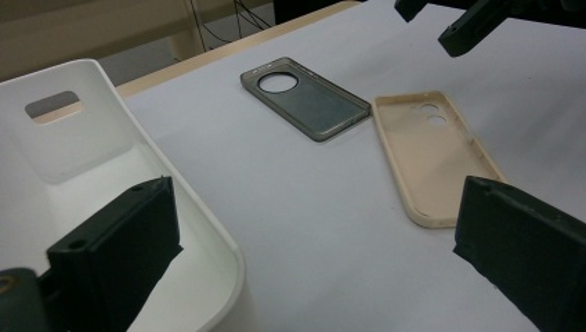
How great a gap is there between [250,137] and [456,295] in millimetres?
226

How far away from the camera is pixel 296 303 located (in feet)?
0.61

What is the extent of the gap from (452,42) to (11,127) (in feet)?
1.19

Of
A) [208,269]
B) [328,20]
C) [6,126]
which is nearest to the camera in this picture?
[208,269]

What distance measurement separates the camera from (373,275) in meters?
0.20

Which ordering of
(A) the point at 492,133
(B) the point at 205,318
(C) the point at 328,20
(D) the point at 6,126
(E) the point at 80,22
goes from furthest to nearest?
(E) the point at 80,22, (C) the point at 328,20, (A) the point at 492,133, (D) the point at 6,126, (B) the point at 205,318

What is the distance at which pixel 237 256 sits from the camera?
112 millimetres

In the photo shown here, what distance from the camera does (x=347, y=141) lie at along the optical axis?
300mm

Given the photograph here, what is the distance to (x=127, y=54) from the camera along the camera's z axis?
7.609ft

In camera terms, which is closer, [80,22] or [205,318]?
[205,318]

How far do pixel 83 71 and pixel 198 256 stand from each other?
19.5 centimetres

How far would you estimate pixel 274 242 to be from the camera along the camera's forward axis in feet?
0.72

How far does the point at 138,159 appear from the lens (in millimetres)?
304

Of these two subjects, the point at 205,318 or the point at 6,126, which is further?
the point at 6,126

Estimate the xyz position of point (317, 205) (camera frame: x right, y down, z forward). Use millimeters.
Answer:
(20, 32, 244)

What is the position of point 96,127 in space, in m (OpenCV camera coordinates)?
(-0.192, -0.038, 0.291)

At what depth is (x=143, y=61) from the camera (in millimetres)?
2200

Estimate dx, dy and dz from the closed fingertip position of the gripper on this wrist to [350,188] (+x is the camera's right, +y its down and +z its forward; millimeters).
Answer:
(39, 11, 141)

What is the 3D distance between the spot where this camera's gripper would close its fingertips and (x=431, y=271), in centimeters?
13.1

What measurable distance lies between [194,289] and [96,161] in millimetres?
188

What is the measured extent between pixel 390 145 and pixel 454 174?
0.06 m

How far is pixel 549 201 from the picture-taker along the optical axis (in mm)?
228

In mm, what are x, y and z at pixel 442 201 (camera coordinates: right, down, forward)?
(118, 27, 235)

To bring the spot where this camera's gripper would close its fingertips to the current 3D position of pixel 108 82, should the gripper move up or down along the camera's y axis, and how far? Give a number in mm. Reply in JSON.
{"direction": "up", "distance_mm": 72}

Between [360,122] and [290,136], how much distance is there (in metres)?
0.08

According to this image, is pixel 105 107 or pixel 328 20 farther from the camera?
pixel 328 20

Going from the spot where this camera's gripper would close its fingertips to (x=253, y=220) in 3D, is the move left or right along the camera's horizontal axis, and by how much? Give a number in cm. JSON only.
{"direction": "left", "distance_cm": 4.1}
